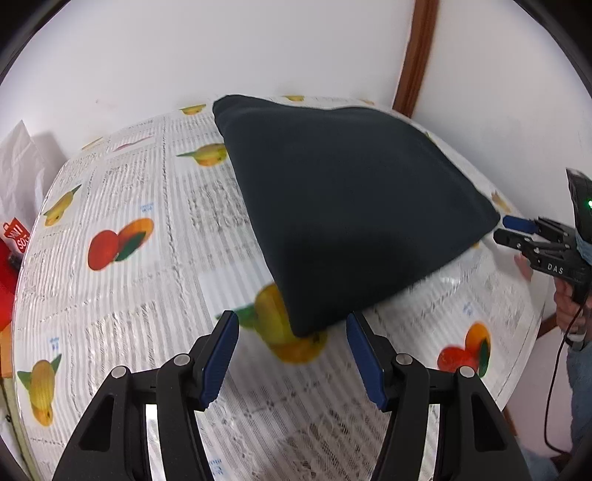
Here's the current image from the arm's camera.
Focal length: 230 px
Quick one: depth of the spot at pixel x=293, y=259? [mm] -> Around 149 mm
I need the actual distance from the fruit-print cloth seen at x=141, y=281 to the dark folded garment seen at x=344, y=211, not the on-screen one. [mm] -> Around 179 mm
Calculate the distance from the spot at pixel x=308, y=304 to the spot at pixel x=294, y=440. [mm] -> Around 91 mm
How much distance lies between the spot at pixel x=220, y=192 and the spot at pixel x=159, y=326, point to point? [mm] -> Around 150 mm
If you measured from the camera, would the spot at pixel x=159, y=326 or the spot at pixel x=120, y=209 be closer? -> The spot at pixel x=159, y=326
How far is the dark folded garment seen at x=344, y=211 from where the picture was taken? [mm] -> Around 175 mm
